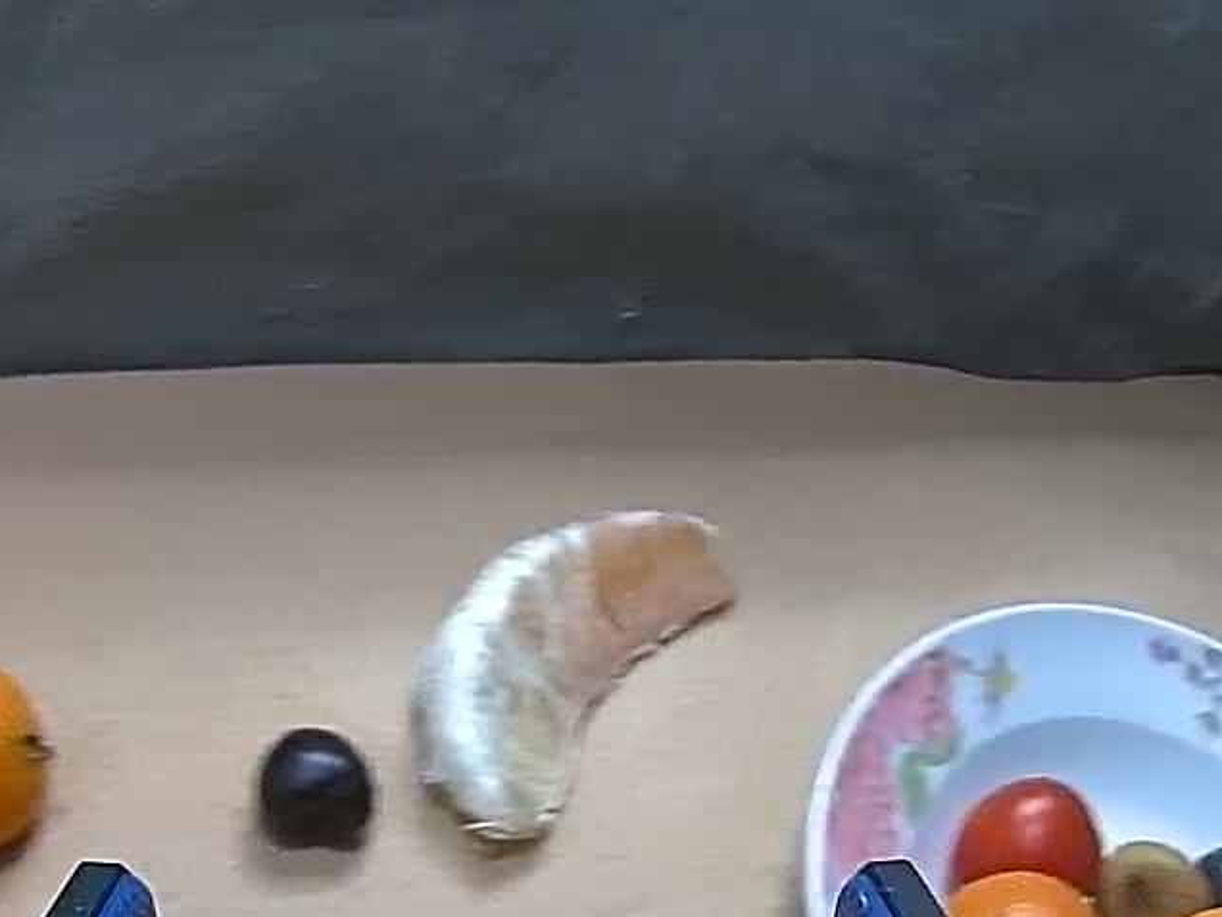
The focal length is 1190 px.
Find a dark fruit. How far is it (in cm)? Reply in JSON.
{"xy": [310, 789], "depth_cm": 21.8}
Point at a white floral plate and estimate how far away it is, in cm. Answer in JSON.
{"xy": [1186, 746], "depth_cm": 25.7}
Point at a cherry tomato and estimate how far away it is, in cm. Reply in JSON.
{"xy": [1036, 823], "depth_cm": 21.9}
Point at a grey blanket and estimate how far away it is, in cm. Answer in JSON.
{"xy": [385, 16], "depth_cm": 27.1}
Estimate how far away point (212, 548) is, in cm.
27.7
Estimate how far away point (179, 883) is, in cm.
21.3
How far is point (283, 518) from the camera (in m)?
0.289
